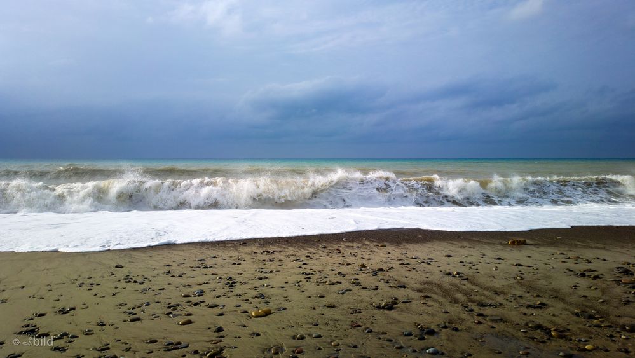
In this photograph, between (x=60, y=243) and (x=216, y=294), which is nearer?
(x=216, y=294)

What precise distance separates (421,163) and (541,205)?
2973cm

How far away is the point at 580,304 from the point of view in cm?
356

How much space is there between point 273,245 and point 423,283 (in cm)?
279

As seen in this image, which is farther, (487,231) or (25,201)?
(25,201)

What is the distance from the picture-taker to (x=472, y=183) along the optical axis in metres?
13.8

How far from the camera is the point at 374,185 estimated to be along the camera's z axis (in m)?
13.8

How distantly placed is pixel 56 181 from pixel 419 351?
19360 millimetres

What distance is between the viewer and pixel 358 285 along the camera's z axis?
13.3 feet

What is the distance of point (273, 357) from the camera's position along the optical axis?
257 centimetres

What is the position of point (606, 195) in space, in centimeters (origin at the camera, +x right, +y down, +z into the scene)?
(1136, 65, 1413)

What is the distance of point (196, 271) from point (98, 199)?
893 centimetres

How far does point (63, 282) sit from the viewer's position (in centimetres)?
414

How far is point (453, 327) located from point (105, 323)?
9.76 feet

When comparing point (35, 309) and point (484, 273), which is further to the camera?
point (484, 273)

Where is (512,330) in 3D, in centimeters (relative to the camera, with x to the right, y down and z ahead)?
(162, 126, 298)

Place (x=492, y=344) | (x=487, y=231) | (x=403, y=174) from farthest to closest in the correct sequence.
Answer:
(x=403, y=174) → (x=487, y=231) → (x=492, y=344)

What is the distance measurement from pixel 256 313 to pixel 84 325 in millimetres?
1428

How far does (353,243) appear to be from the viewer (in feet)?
21.0

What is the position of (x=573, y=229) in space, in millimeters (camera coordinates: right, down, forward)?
(5479, 1090, 7695)

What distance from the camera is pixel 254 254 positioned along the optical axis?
5.52 meters

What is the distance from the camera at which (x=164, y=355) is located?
8.57 ft

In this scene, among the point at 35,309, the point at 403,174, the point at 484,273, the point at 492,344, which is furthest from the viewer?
the point at 403,174
